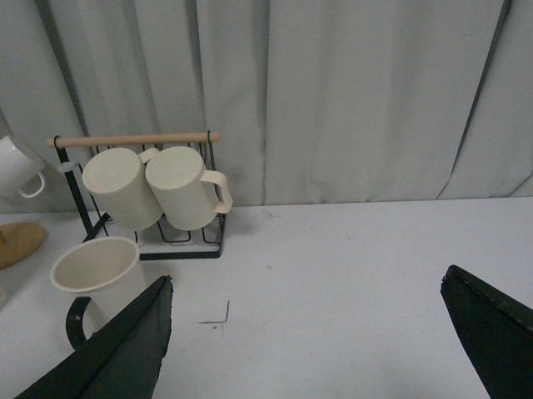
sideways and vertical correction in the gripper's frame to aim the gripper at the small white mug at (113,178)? left by 19.9 centimeters; down by 10.8 centimeters
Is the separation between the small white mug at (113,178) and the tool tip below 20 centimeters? no
